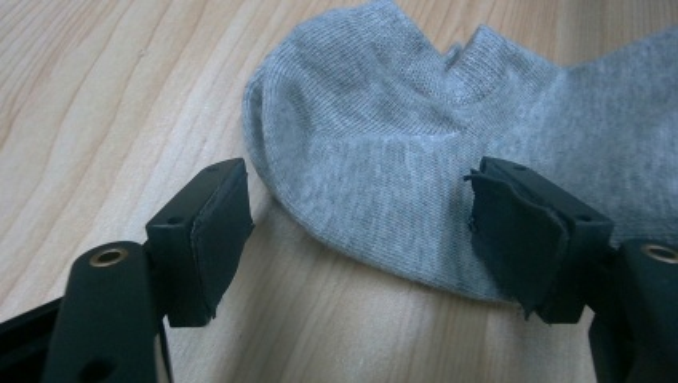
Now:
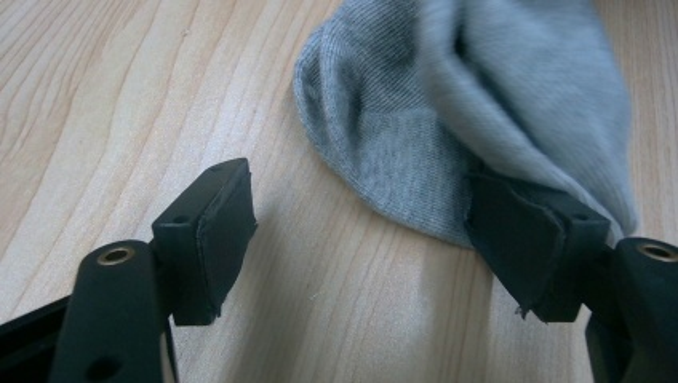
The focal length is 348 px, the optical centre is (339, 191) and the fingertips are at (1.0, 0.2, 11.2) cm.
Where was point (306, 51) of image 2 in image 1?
[259, 73]
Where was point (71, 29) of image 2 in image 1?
[22, 46]
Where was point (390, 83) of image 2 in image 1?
[344, 108]
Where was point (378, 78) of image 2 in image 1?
[330, 102]
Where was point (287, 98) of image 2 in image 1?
[238, 126]
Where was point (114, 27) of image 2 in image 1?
[68, 45]
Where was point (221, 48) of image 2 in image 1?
[177, 71]
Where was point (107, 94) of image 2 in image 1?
[52, 117]
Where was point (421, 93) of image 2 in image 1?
[376, 119]
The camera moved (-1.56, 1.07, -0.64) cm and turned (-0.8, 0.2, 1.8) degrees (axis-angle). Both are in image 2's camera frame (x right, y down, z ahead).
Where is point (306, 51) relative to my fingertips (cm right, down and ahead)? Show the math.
In image 1: (259, 73)
Lens distortion: small
Corrected for the turn = (259, 73) rotated by (0.8, -0.2, -1.8) degrees = (254, 70)
Disparity in x = 254 − 306 = -52 px
Pixels from centre = 254 − 339 = -85 px
Depth = (focal length × move right − pixels from centre × move ahead) ÷ disparity = (348 × (-1.56) − (-85) × (-0.64)) ÷ (-52) = (-542.88 − 54.4) ÷ (-52) = -597.28 ÷ (-52) = 11.5 cm
Right of the camera = (x − centre x) × depth ÷ focal length = (306 − 339) × 11.5 ÷ 348 = -1.1 cm
Down from the camera = (y − centre y) × depth ÷ focal length = (51 − 191) × 11.5 ÷ 348 = -4.6 cm
Offset = (right, down, depth) − fingertips = (-1.1, -4.6, 11.5) − (1.0, 0.2, 11.2) = (-2.1, -4.8, 0.3) cm
Between the fingers? no
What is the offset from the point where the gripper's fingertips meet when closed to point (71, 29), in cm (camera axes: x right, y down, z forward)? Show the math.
In image 1: (22, 46)
Lens distortion: small
Corrected for the turn = (22, 46) rotated by (0.8, -0.2, -1.8) degrees = (13, 50)
Disparity in x = 13 − 71 = -58 px
Pixels from centre = 13 − 339 = -326 px
Depth = (focal length × move right − pixels from centre × move ahead) ÷ disparity = (348 × (-1.56) − (-326) × (-0.64)) ÷ (-58) = (-542.88 − 208.64) ÷ (-58) = -751.52 ÷ (-58) = 13.0 cm
Right of the camera = (x − centre x) × depth ÷ focal length = (71 − 339) × 13.0 ÷ 348 = -10.0 cm
Down from the camera = (y − centre y) × depth ÷ focal length = (29 − 191) × 13.0 ÷ 348 = -6.1 cm
Offset = (right, down, depth) − fingertips = (-10.0, -6.1, 13.0) − (1.0, 0.2, 11.2) = (-11.0, -6.3, 1.8) cm
Between the fingers? no
